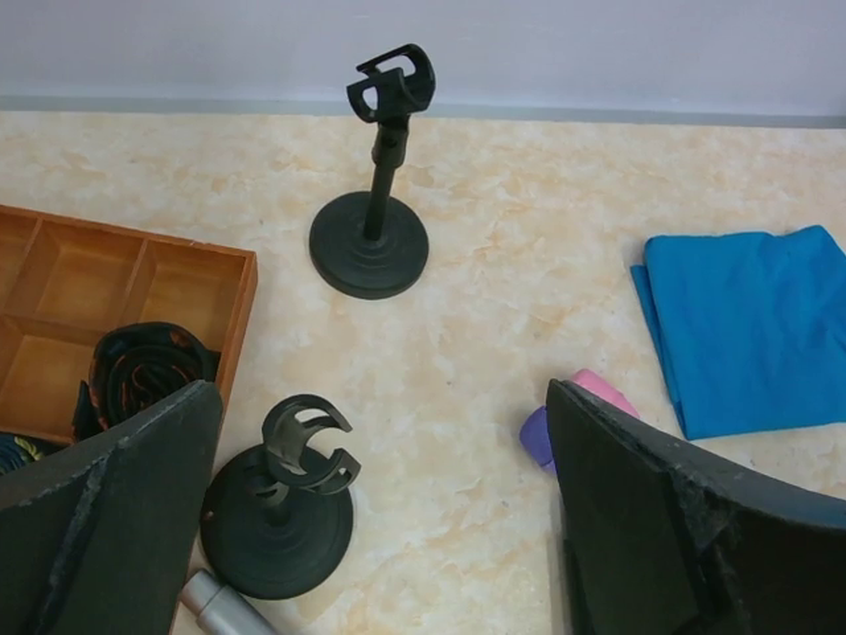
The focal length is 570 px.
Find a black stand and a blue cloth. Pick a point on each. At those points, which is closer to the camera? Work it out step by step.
Black stand: pixel (276, 476), depth ≈ 25.4 cm
Blue cloth: pixel (779, 353), depth ≈ 54.4 cm
Comparison: 25.4 < 54.4
Answer: black stand
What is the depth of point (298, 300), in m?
0.51
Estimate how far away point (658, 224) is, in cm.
61.5
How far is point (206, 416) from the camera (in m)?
0.14
